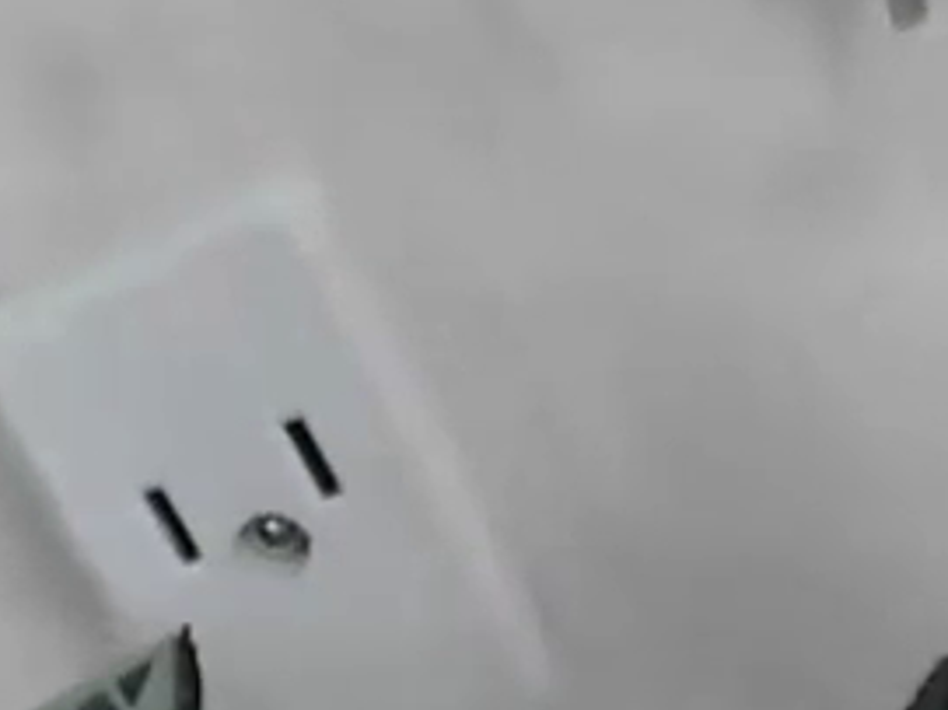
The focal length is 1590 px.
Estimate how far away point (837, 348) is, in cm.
12.4
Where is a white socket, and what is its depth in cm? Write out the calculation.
Pixel: (274, 505)
Edges: (105, 598), (443, 431)
Size in the image = √((443 − 105)² + (598 − 431)²) = 377 px
Actual size ≈ 3.0 cm
Depth = focal length × actual size / size in the image = 1590 × 3.0 / 377 = 12.7 cm
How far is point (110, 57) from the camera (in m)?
0.12
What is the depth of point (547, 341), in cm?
12.4
